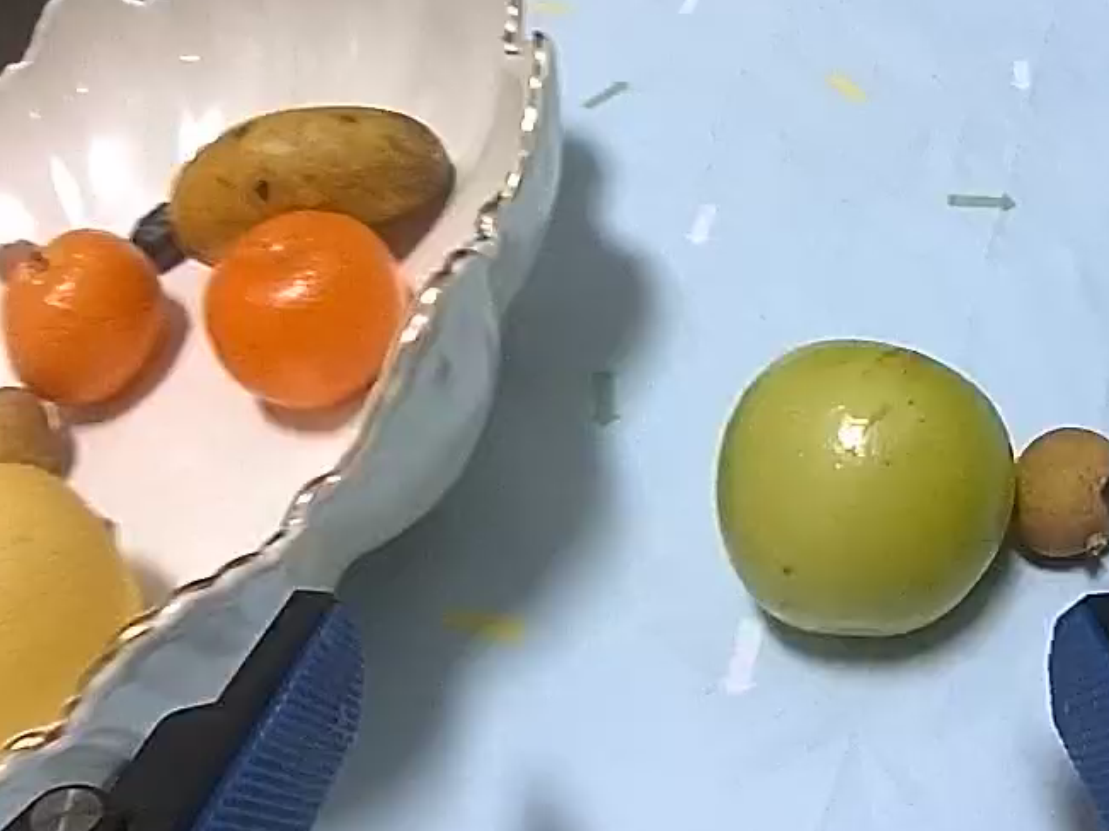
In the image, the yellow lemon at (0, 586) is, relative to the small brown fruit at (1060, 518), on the left.
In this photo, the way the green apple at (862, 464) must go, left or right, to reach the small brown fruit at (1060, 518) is right.
